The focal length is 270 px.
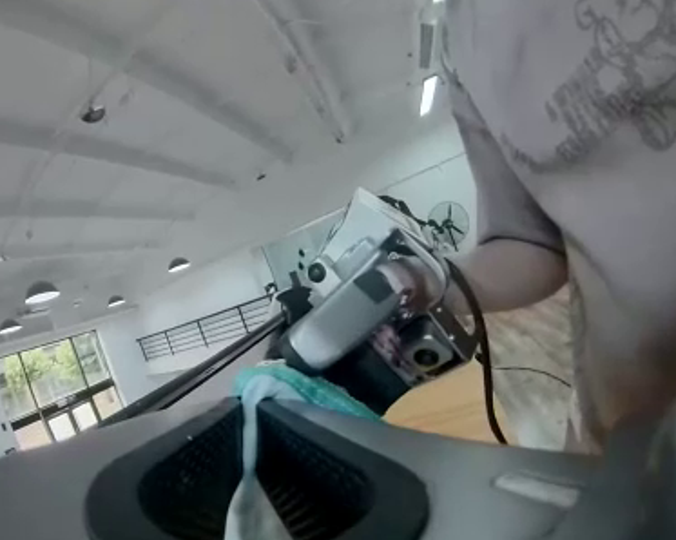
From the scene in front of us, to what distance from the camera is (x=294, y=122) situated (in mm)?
4568

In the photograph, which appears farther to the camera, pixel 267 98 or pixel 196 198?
pixel 196 198

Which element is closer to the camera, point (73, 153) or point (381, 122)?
point (73, 153)

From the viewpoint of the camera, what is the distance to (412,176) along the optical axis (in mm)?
5875

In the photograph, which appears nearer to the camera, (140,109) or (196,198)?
(140,109)

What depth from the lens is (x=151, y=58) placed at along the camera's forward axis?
6.121 ft

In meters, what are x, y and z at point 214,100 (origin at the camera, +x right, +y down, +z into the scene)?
(-1.499, -2.294, 3.010)

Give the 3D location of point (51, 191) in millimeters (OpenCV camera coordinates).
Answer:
(-4096, -1233, 2493)

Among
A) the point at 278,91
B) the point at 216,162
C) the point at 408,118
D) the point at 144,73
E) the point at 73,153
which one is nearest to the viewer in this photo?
the point at 144,73

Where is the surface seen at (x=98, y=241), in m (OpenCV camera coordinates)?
(-5.134, -0.645, 4.434)

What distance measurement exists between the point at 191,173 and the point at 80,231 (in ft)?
8.293

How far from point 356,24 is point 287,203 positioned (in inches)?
163.80

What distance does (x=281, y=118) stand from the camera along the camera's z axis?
14.031 ft

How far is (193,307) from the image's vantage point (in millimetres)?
6521

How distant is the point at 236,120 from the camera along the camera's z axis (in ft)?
11.758

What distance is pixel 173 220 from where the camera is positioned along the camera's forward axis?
563.0 cm

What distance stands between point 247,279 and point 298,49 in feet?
17.898

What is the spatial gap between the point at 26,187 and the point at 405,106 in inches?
268.02

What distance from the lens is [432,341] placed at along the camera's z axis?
193mm

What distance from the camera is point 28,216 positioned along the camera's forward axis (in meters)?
2.348

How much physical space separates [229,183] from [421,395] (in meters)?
6.138

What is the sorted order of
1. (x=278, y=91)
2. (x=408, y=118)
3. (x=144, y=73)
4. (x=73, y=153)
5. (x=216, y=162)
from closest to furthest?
(x=144, y=73) → (x=73, y=153) → (x=278, y=91) → (x=216, y=162) → (x=408, y=118)

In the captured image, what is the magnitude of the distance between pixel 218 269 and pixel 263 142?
3.713 metres
